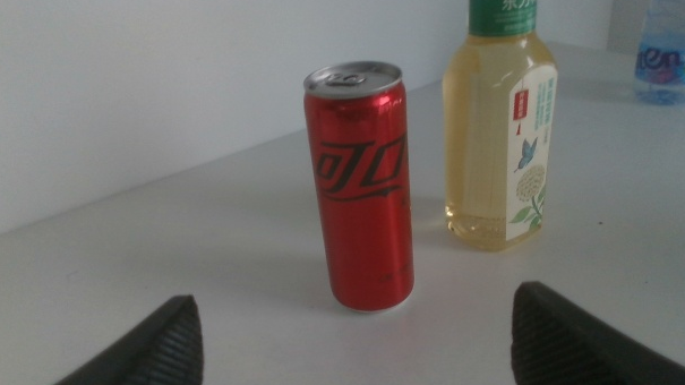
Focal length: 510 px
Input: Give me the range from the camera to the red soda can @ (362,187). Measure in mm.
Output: 282 millimetres, roughly.
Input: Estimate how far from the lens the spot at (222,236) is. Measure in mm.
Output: Looks like 450 millimetres.
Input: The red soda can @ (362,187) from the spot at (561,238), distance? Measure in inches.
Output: Estimated: 7.5 inches.
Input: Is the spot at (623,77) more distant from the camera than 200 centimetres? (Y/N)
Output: N
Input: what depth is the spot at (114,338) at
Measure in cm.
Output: About 35.1 centimetres.
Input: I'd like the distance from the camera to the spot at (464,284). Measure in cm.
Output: The spot at (464,284) sits about 35.7 centimetres away.
